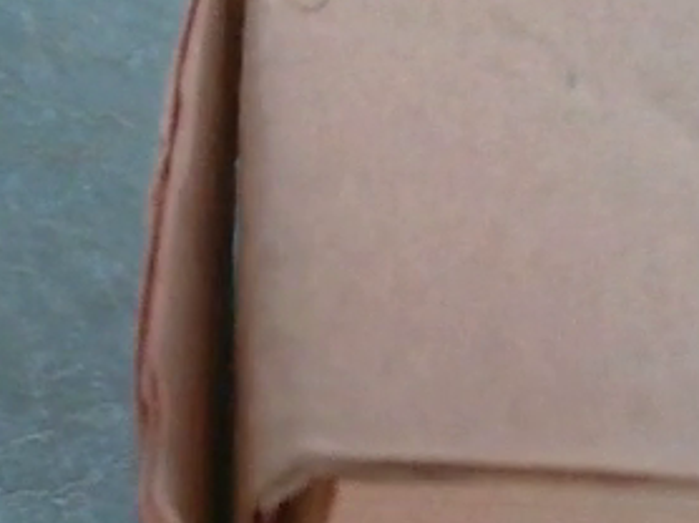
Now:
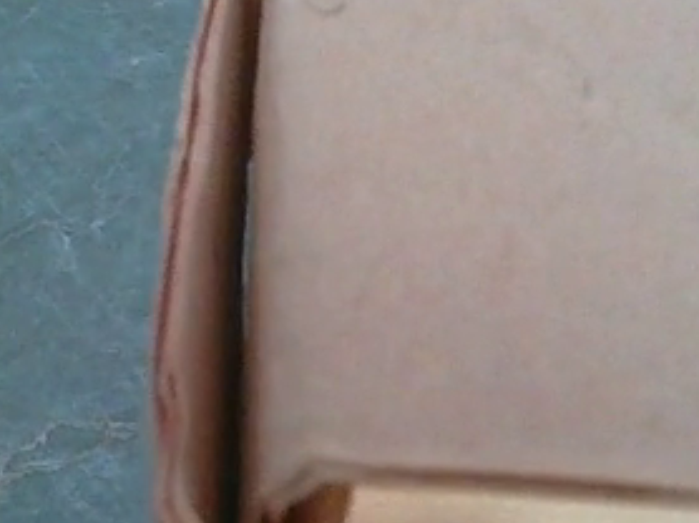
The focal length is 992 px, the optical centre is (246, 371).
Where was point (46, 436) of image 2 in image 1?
out of view
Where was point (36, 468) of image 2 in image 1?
out of view
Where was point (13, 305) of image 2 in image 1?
out of view
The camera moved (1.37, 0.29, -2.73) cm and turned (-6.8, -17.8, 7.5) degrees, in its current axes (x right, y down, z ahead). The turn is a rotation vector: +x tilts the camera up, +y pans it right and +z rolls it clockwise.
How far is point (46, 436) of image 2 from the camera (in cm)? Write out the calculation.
Same point in image 1: out of view, so can't triangulate
Estimated depth ≈ 25.6 cm
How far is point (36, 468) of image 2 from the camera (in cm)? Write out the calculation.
Same point in image 1: out of view, so can't triangulate
Estimated depth ≈ 25.0 cm
